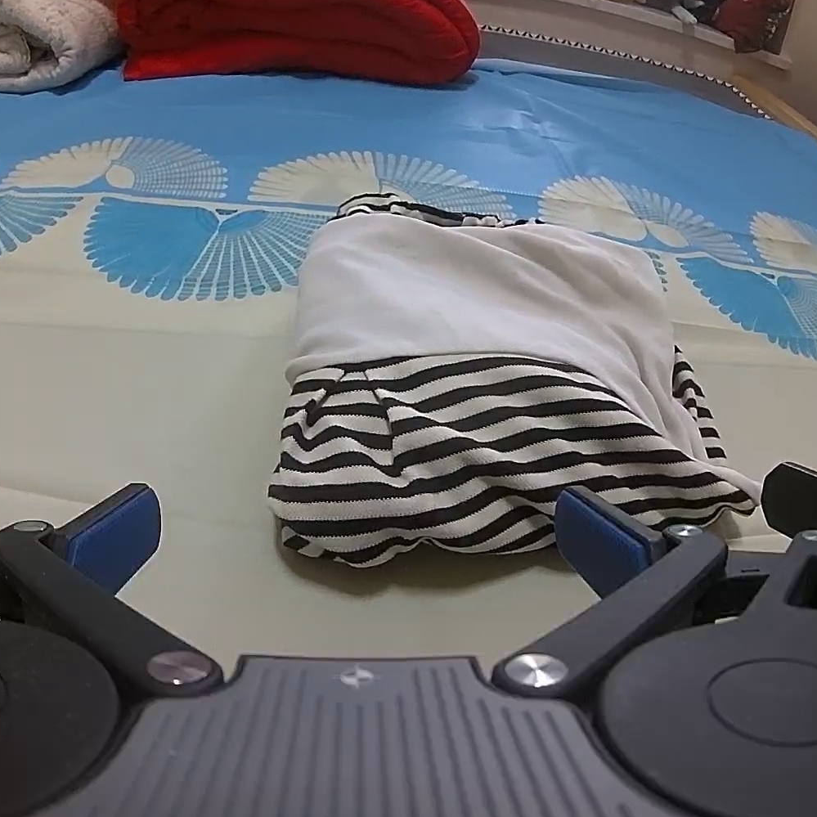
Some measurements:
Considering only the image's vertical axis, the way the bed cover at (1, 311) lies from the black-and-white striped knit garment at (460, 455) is up.
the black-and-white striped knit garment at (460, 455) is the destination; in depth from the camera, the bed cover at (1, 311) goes closer
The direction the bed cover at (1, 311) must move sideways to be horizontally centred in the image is right.
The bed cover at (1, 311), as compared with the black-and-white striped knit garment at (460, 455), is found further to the left in the image.
